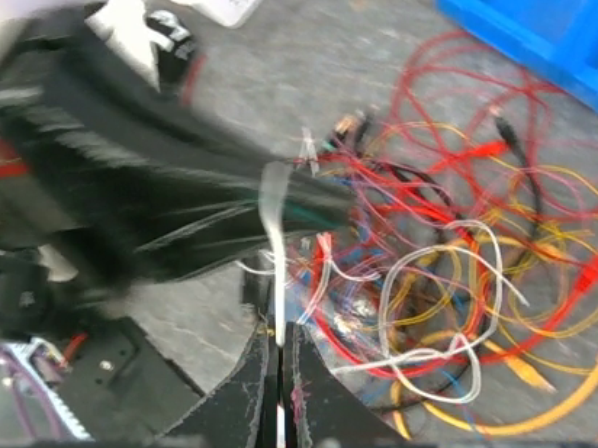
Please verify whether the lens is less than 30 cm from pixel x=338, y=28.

No

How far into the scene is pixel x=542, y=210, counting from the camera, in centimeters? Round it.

It's 52 cm away.

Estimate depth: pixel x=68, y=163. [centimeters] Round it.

About 19 cm from the camera.

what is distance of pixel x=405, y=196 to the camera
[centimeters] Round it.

It's about 56 cm away.

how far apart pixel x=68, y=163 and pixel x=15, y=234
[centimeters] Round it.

Around 5 cm, point to point.

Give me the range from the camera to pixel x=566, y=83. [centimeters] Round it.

It's 52 cm away.

